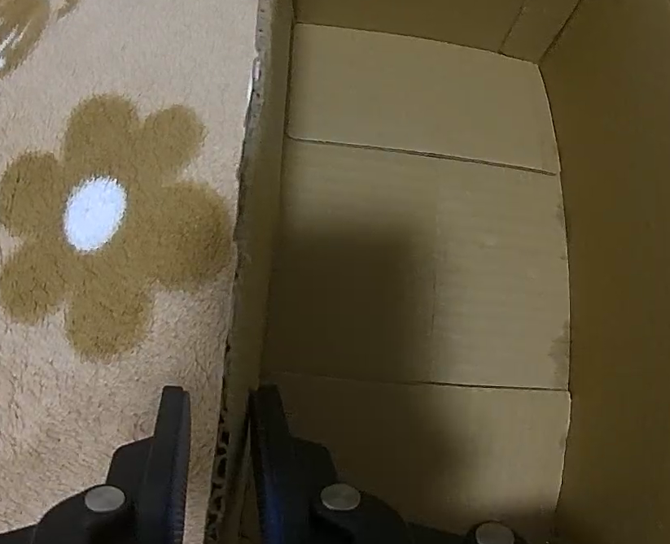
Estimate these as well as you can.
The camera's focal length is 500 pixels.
whether the surface at <510, 137> is farther from the viewer than the surface at <32, 414>
Options: No | Yes

Yes

Pick the nearer of the surface at <96, 396> and the surface at <476, 191>.
Options: the surface at <96, 396> | the surface at <476, 191>

the surface at <96, 396>

Checking: how far is the surface at <374, 18> from my camera right now?
Options: 9 inches | 6 inches | 13 inches | 4 inches

9 inches

the depth at the surface at <578, 448>?
Options: 13 inches | 4 inches | 7 inches | 22 inches

7 inches

What depth does the camera see the surface at <142, 38> at?
Options: 9 inches | 17 inches

9 inches

How far is the surface at <374, 18> from the surface at <32, 414>?
Options: 15 inches | 6 inches | 23 inches | 9 inches

9 inches

